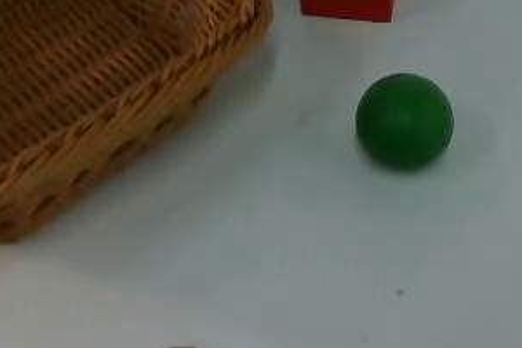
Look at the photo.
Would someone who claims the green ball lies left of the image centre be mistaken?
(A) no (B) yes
B
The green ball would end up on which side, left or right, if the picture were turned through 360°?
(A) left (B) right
B
